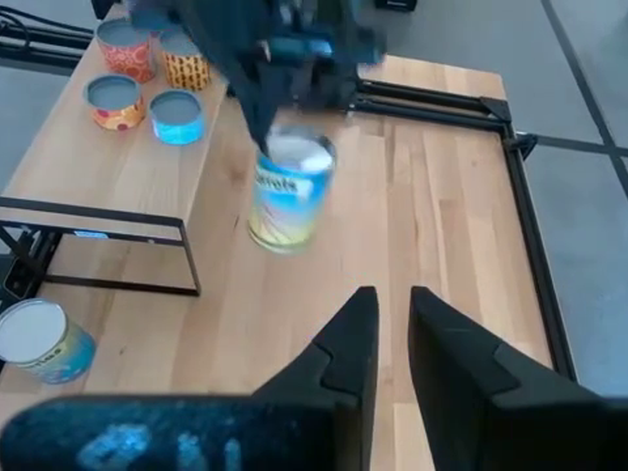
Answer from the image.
Report the depth value at the point at (471, 196).
A. 0.52 metres
B. 0.74 metres

B. 0.74 metres

At what distance from the camera does the point at (18, 128) appear?
A. 0.82 metres
B. 1.77 metres

B. 1.77 metres

Which one is more distant from the lens: the point at (522, 21) or the point at (567, 234)?
A. the point at (522, 21)
B. the point at (567, 234)

A. the point at (522, 21)

Is the point at (593, 355) in front of the point at (279, 178), as seen from the camera?
A. Yes
B. No

B. No

Please report the distance between the lens and the point at (615, 259).
A. 0.82 metres
B. 0.38 metres
C. 1.78 metres
D. 3.85 metres

C. 1.78 metres

How far are the point at (567, 234) and the point at (18, 128) from each other?
A. 2.35 metres
B. 0.98 metres
C. 1.52 metres

A. 2.35 metres

